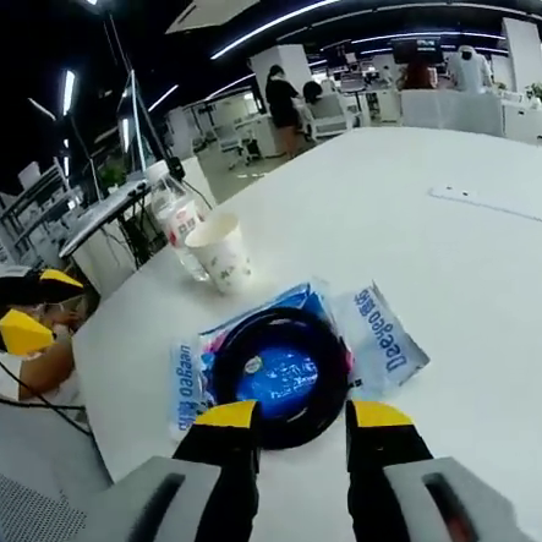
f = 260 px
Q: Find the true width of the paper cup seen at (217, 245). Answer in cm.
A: Somewhere near 5.4 centimetres.
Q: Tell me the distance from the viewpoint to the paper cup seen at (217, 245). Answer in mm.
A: I'd say 258 millimetres.
